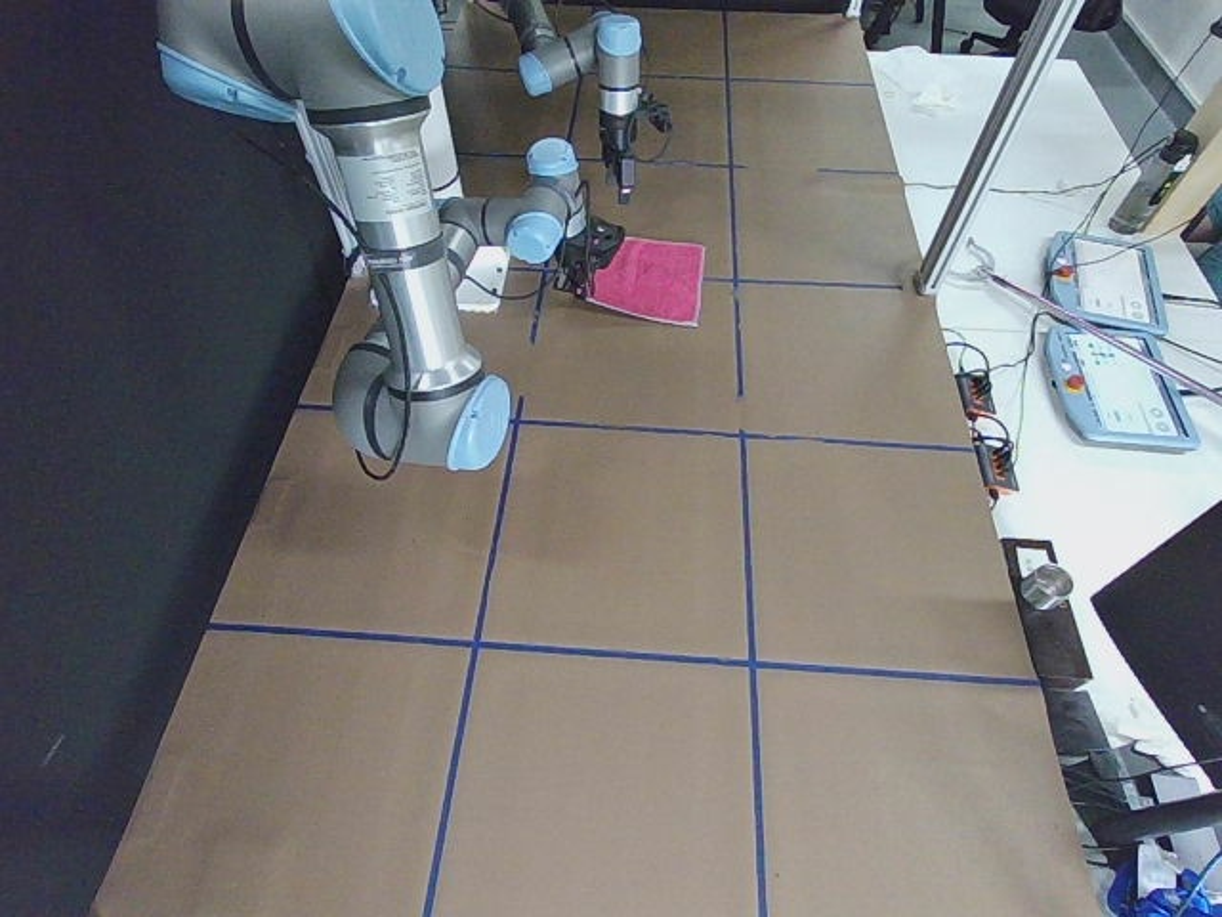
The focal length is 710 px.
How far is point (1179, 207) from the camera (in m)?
1.646
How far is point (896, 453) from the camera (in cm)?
121.9
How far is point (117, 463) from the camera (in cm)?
93.8
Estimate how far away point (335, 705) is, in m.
0.974
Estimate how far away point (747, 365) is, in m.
1.334
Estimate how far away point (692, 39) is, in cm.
206.6
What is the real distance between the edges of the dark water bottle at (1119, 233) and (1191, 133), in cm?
24.7
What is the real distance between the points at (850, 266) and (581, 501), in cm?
80.6
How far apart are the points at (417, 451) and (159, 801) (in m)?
0.570
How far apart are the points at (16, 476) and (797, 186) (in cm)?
153.8
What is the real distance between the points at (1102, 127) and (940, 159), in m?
0.520
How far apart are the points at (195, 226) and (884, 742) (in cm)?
122.9
